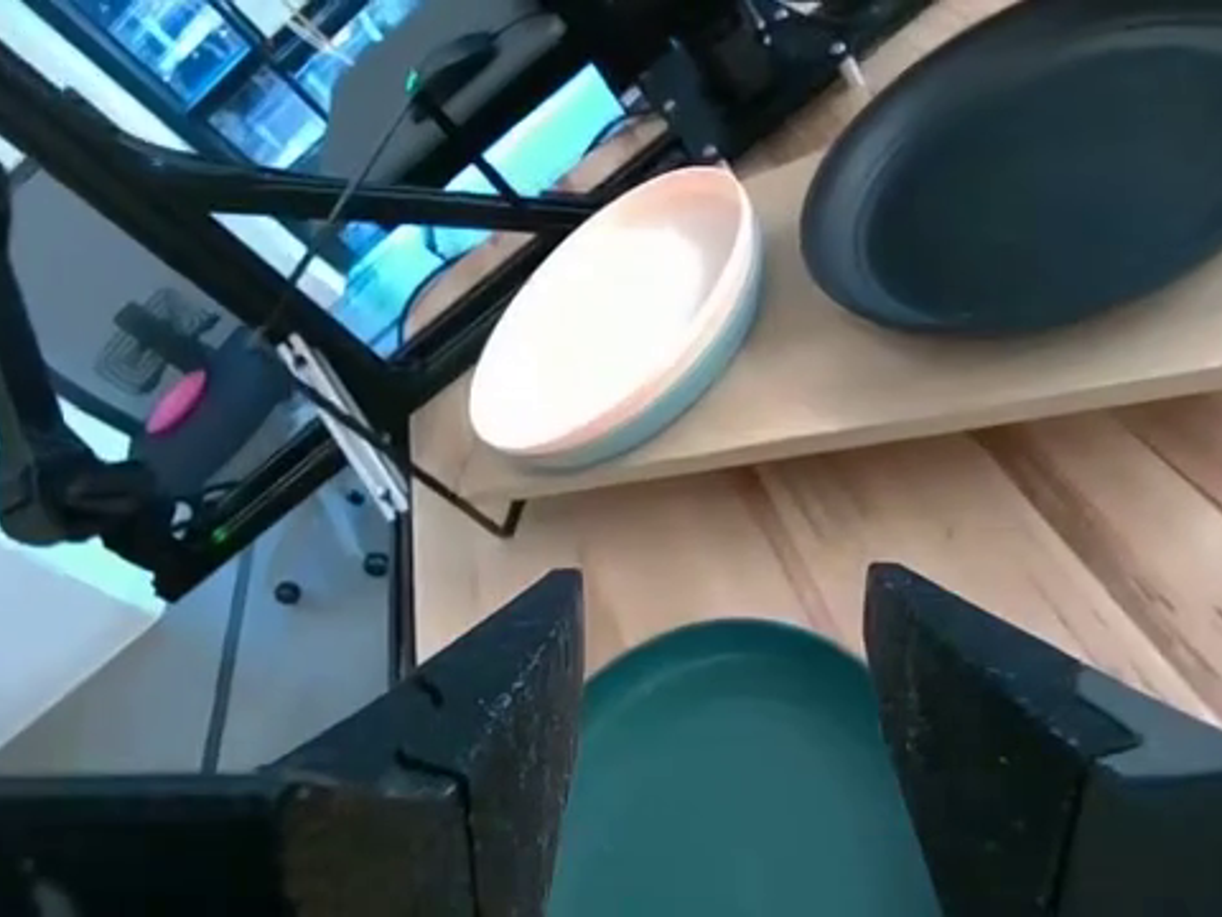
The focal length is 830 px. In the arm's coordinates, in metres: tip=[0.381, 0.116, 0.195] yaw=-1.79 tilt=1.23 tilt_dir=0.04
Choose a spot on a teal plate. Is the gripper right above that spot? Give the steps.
Teal plate: at (709, 739)
Where the gripper would land: below the picture
Gap right in the picture ≈ -0.121 m
Gap up in the picture ≈ 0.092 m
Picture right, in the arm's axes = (cos(yaw), sin(yaw)) = (cos(-1.79), sin(-1.79)) = (-0.217, -0.976)
Picture up, in the arm's axes = (-sin(yaw), cos(yaw)) = (0.976, -0.217)
Move = gap right × picture right + gap up × picture up = -0.121 × (-0.217, -0.976) + 0.092 × (0.976, -0.217) = (0.116, 0.098) m
Target = tip + move = (0.381, 0.116) + (0.116, 0.098) = (0.497, 0.214) m
Length of the move = √(0.116² + 0.098²) = 0.152 m
Lined up (within 0.02 m)? 0.152 ≥ 0.02, so no
